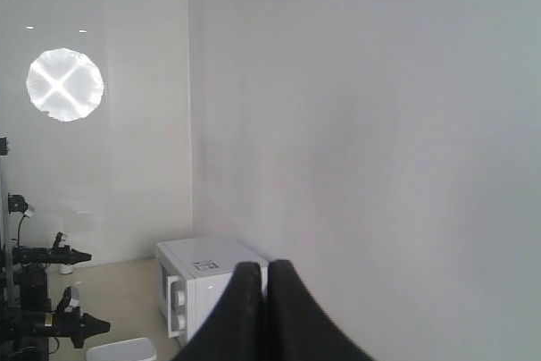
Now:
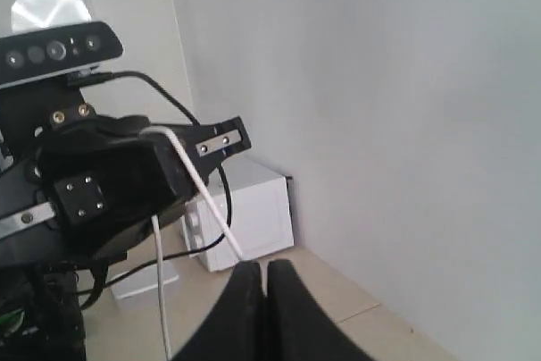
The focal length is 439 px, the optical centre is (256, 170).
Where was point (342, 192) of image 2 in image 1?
[328, 290]
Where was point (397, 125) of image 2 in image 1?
[386, 234]
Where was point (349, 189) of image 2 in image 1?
[335, 288]
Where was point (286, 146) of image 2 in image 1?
[278, 237]
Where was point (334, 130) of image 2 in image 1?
[326, 229]
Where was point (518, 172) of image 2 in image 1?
[492, 293]
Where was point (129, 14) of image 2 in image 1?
[145, 96]
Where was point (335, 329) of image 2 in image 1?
on the gripper
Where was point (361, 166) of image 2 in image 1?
[348, 267]
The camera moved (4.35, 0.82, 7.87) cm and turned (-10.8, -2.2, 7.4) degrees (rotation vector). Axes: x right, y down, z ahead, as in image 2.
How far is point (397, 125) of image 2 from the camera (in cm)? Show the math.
Same point in image 1: (386, 234)
Lens distortion: small
Corrected for the turn = (386, 234) rotated by (10.8, 2.2, -7.4) degrees = (406, 133)
Disparity in x = 406 − 397 = 9 px, too small to triangulate
Estimated depth ≈ 86.8 cm
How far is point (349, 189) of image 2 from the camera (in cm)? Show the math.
Same point in image 1: (335, 288)
Lens distortion: small
Corrected for the turn = (335, 288) rotated by (10.8, 2.2, -7.4) degrees = (359, 192)
Disparity in x = 359 − 349 = 10 px
Pixels from centre = 359 − 256 = 103 px
Depth = (focal length × move right − pixels from centre × move ahead) ÷ disparity = (439 × 4.35 − 103 × 7.87) ÷ 10 = (1909.65 − 810.61) ÷ 10 = 1099.04 ÷ 10 = 109.9 cm
